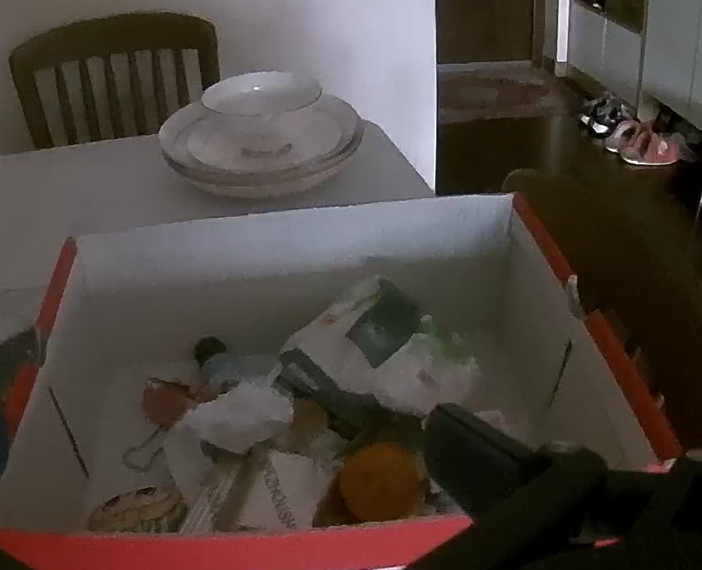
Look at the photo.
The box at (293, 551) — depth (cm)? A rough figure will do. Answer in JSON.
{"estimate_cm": 20}
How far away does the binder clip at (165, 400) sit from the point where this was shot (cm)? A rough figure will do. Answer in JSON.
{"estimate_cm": 38}
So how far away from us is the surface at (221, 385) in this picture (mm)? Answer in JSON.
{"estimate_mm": 375}
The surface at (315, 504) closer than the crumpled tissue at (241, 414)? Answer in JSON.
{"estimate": true}
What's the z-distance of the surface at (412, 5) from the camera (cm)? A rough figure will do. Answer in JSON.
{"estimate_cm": 134}
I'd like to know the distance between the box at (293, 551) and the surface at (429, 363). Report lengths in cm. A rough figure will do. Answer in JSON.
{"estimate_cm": 15}
